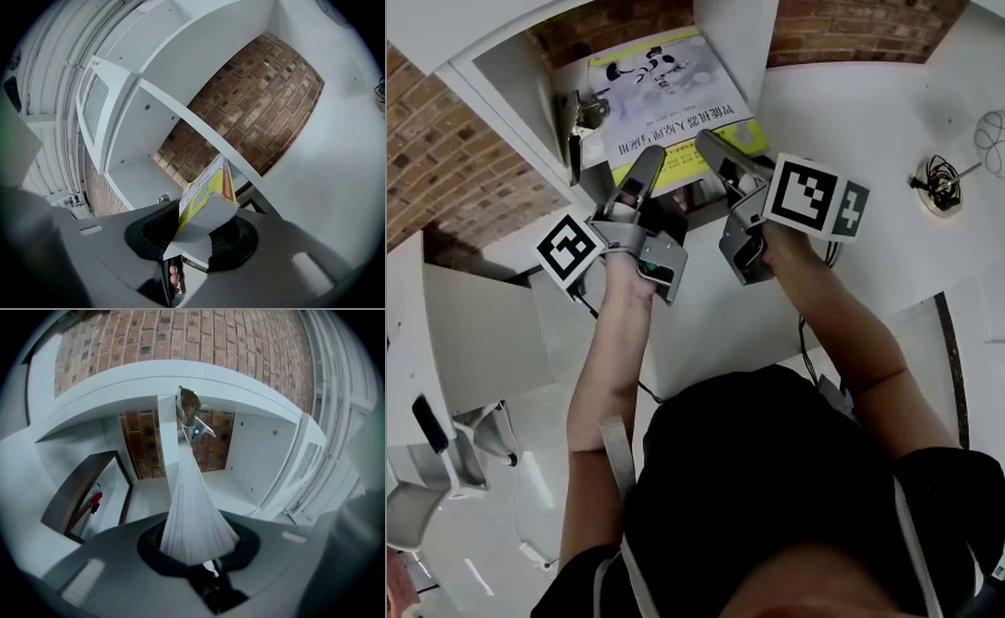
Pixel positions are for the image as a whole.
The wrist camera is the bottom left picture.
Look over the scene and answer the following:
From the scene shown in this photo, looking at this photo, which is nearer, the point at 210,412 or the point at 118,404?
the point at 118,404

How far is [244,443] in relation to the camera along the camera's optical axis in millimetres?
284

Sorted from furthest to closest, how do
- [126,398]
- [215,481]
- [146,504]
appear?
[215,481] > [146,504] > [126,398]

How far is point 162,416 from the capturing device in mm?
75

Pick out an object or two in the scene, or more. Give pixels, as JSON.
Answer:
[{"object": "white page block", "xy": [193, 509]}]

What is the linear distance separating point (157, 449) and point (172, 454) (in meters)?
0.312

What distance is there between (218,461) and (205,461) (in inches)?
3.21

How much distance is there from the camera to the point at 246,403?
0.081m

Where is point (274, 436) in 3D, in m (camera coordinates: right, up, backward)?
(0.198, 0.070, -0.176)

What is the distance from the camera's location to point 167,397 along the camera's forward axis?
6.6cm

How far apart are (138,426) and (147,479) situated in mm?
224

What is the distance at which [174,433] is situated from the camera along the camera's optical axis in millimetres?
87

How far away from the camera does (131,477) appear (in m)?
0.328

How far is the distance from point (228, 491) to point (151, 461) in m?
0.360

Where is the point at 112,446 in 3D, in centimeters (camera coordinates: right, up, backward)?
(-27.9, 6.1, -24.4)

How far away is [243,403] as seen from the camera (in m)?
0.088

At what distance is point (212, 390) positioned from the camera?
0.068 meters

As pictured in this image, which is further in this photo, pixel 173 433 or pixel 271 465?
pixel 271 465
